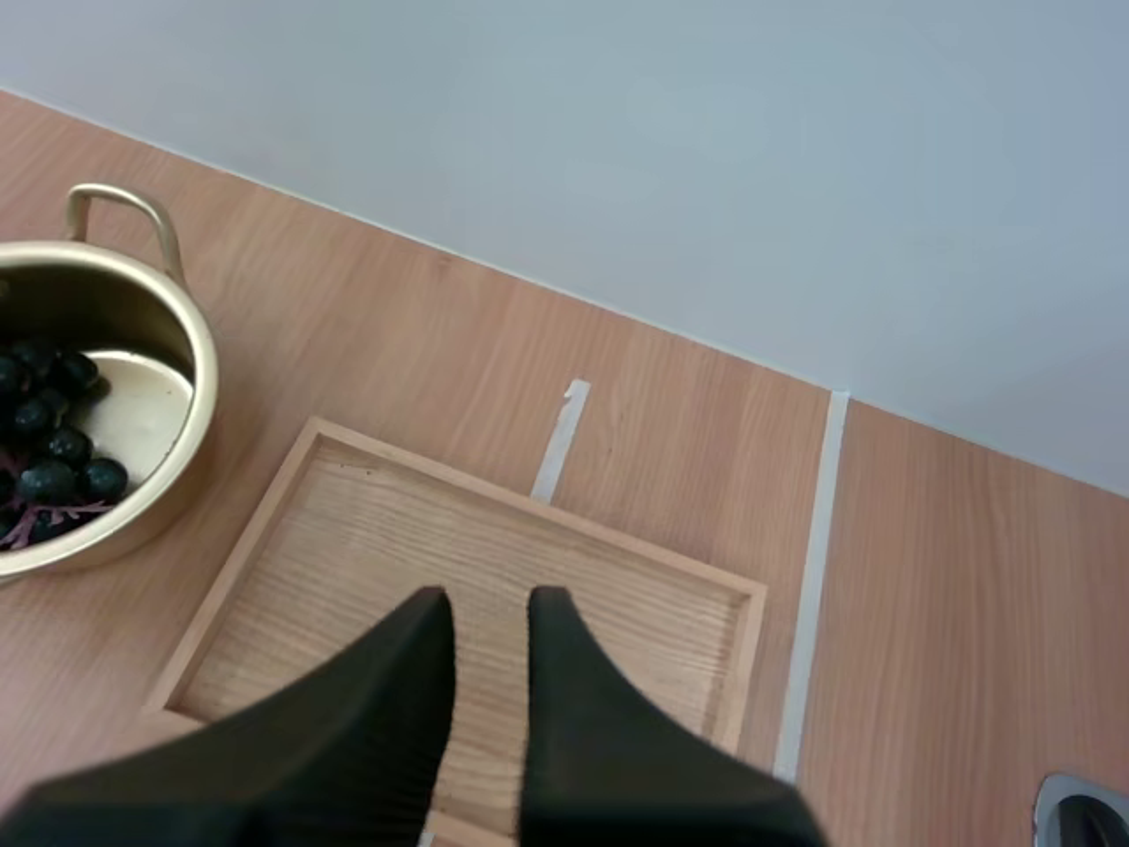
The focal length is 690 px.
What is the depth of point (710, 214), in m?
0.36
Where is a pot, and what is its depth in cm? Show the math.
Position in the image: (92, 299)
Endpoints: (109, 186), (109, 558)
Span in pixels = 558 − 186 = 372 px
True span ≈ 17.7 cm
Depth = focal length × true span ÷ span in pixels = 690 × 17.7 ÷ 372 = 32.8 cm
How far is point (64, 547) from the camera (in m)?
0.27
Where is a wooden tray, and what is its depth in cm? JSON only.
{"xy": [362, 521], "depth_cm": 36.0}
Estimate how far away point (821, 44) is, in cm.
26.3
